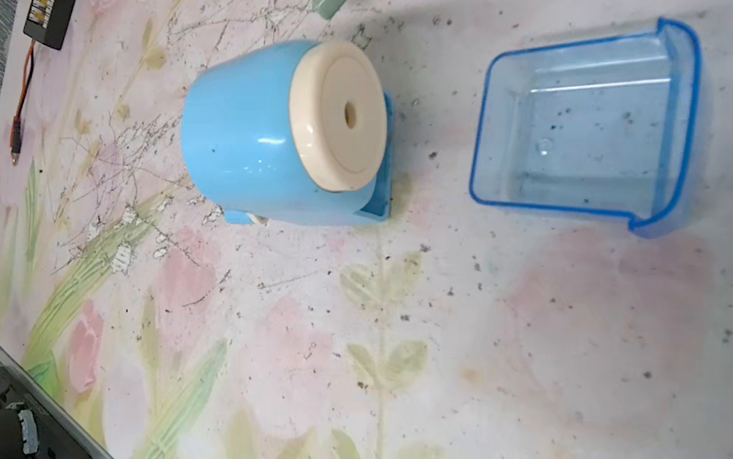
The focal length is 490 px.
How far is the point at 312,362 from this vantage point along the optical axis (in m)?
0.240

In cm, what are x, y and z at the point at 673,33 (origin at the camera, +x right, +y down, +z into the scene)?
(9.6, -5.9, 18.5)

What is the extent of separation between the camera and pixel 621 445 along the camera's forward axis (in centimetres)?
17.9

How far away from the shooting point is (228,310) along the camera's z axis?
27.3cm

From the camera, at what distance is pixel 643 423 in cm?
17.7

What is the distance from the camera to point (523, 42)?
0.211 metres

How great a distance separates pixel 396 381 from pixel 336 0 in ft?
0.530

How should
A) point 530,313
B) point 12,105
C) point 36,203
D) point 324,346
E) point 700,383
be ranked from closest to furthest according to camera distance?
point 700,383 → point 530,313 → point 324,346 → point 36,203 → point 12,105

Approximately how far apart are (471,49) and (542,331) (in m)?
0.109

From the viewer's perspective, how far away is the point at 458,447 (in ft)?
0.664

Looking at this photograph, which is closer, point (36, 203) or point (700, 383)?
point (700, 383)

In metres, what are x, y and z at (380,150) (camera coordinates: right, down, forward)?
(0.003, -0.028, 0.191)

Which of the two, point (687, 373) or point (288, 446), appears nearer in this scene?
point (687, 373)

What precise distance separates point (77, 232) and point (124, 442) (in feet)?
0.565

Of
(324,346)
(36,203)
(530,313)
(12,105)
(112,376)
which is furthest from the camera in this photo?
(12,105)

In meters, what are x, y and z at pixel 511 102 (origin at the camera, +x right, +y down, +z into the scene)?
(0.052, -0.046, 0.206)

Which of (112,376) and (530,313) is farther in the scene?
(112,376)

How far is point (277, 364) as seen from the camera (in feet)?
0.824

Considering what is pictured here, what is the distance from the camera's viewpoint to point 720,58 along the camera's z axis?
179 millimetres

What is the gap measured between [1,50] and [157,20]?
38.1cm

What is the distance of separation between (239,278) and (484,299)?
134 mm

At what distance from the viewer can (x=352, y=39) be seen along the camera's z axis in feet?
0.830

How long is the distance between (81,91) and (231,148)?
333 mm
